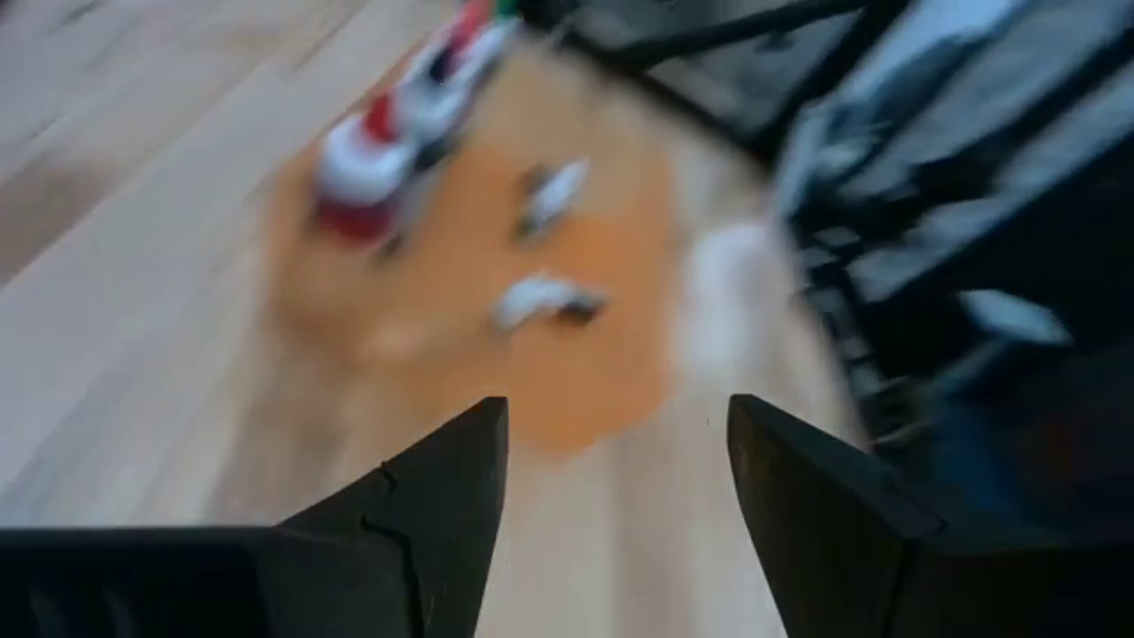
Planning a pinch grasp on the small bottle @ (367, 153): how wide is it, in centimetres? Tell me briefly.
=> The width of the small bottle @ (367, 153) is 3 centimetres.
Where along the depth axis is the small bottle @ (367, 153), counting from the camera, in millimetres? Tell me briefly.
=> Relative to the camera, the small bottle @ (367, 153) sits at a depth of 201 millimetres.
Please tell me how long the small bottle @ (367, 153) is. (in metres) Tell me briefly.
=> The longest visible dimension of the small bottle @ (367, 153) is 0.05 metres.
